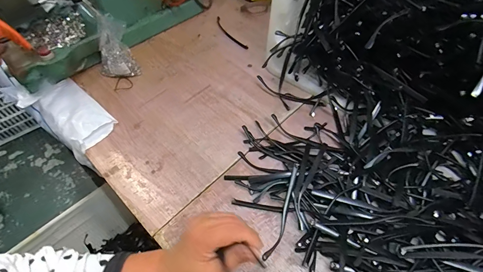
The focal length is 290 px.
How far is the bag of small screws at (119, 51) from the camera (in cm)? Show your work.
Edge pixels: (112, 17), (118, 76)
Real size ≈ 11.5 cm
Size in pixels = √((118 - 112)² + (76 - 17)²) = 59 px
Depth = focal length × real size / size in pixels = 290 × 11.5 / 59 = 56.5 cm
